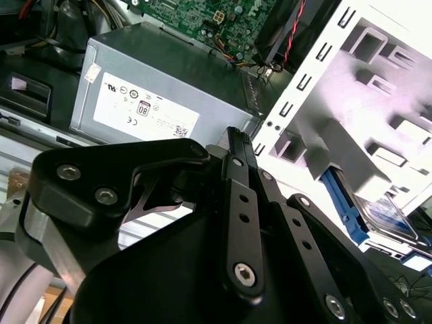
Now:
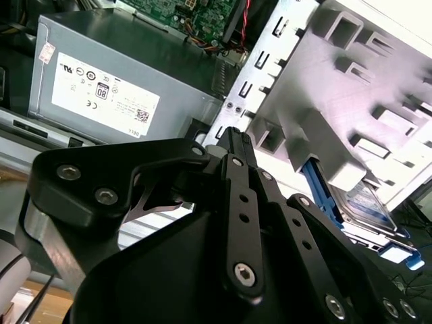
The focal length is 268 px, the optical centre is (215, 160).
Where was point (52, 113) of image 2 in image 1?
[93, 129]
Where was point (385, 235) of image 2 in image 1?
[408, 244]
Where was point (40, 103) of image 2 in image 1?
[81, 120]
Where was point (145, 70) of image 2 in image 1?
[187, 89]
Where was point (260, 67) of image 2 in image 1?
[301, 88]
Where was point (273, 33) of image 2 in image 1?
[317, 57]
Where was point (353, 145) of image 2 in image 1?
[371, 154]
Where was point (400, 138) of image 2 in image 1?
[417, 147]
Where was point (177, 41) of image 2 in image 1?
[201, 53]
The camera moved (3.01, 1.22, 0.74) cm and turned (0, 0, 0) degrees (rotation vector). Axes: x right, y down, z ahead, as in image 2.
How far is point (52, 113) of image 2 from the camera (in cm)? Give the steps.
Same point in image 1: (93, 129)
Lens distortion: small
Without the rotation = (93, 129) rotated by (0, 0, 0) degrees = (93, 129)
Parallax in x = 93 − 52 = 41 px
Pixels from centre = 93 − 215 = -122 px
Depth = (focal length × move right − pixels from centre × move ahead) / parallax = (268 × 3.01 − (-122) × 0.74) / 41 = (806.68 − (-90.28)) / 41 = 896.96 / 41 = 21.9 cm
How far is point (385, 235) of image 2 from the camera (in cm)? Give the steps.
Same point in image 1: (408, 244)
Lens distortion: small
Without the rotation = (408, 244) rotated by (0, 0, 0) degrees = (408, 244)
Parallax in x = 408 − 385 = 23 px
Pixels from centre = 408 − 215 = 193 px
Depth = (focal length × move right − pixels from centre × move ahead) / parallax = (268 × 3.01 − 193 × 0.74) / 23 = (806.68 − 142.82) / 23 = 663.86 / 23 = 28.9 cm
